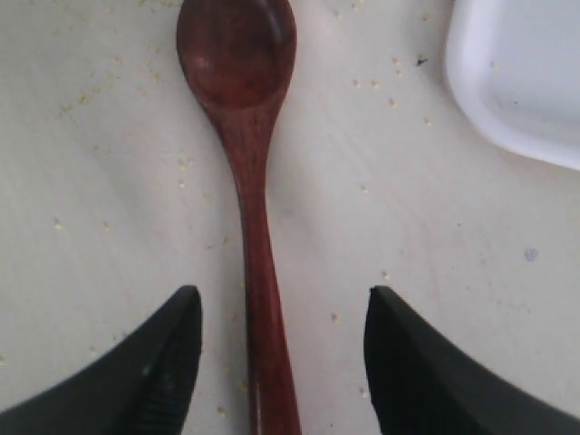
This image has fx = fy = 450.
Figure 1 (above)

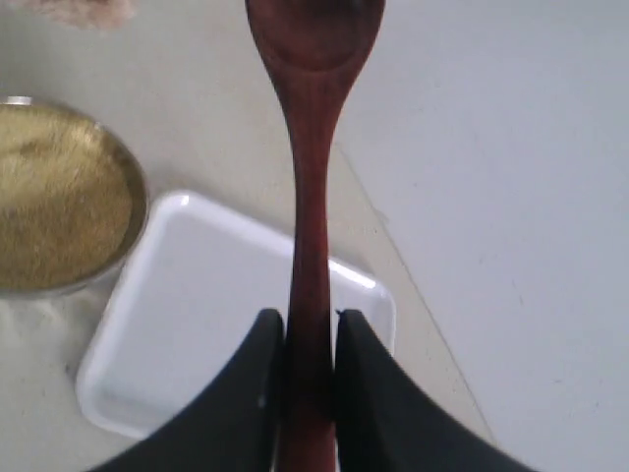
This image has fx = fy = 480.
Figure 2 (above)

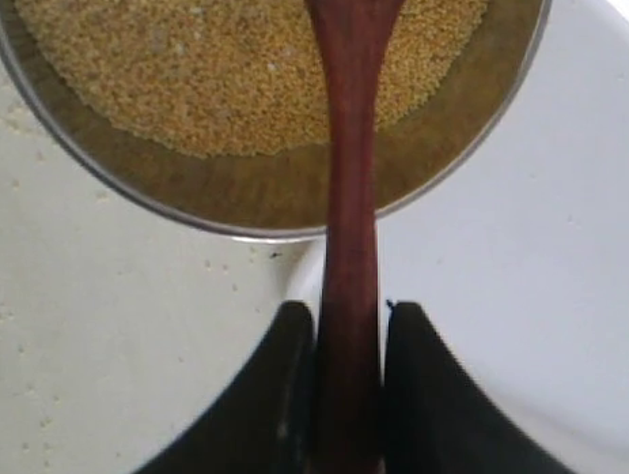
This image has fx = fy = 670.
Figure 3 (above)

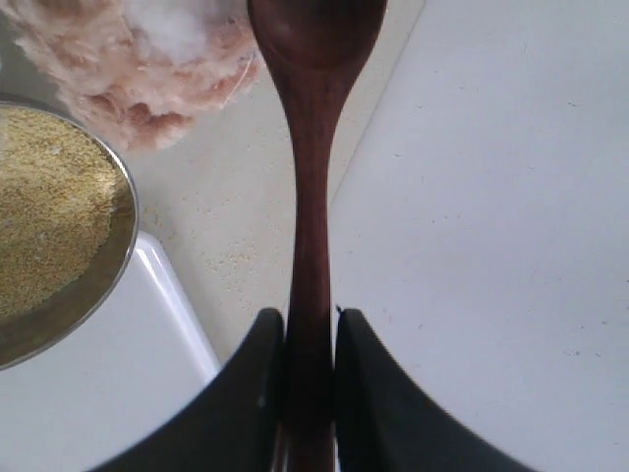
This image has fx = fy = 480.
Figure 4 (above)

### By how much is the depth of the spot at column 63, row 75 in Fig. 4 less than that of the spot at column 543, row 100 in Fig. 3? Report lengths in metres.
0.099 meters.

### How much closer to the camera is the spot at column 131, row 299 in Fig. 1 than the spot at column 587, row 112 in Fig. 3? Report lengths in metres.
0.124 meters.

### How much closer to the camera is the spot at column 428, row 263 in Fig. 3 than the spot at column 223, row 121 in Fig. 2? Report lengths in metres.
0.211 meters.

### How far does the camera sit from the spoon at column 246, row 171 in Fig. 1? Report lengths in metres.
0.148 meters.

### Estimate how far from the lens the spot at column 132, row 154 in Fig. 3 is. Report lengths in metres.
0.175 meters.

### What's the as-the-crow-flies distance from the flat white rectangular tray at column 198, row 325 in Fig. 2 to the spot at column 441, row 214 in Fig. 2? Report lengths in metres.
0.266 meters.

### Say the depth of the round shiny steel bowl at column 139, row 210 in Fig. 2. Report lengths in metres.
0.340 meters.

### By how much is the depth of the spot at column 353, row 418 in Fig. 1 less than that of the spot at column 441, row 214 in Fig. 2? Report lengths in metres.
0.363 meters.

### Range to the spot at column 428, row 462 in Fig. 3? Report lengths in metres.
0.076 meters.

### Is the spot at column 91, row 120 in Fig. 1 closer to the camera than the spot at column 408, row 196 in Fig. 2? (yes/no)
Yes.

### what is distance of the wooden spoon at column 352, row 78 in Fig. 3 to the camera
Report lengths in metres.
0.121 meters.

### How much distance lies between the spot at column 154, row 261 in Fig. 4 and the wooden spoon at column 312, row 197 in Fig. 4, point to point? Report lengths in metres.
0.286 meters.

